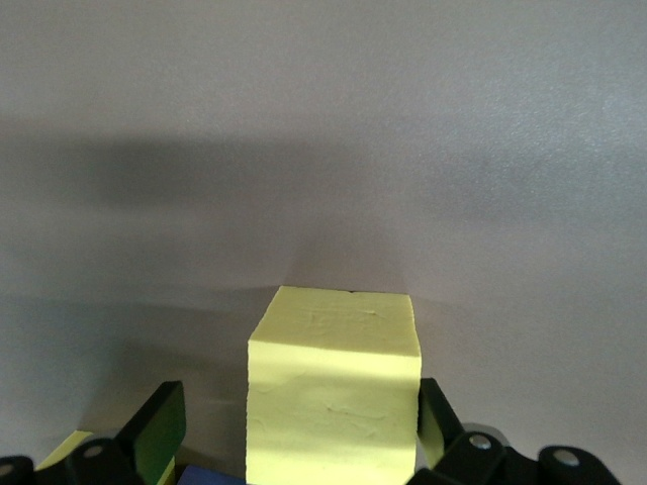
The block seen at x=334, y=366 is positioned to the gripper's right.
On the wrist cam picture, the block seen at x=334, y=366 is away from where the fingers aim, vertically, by 2.1 cm up.
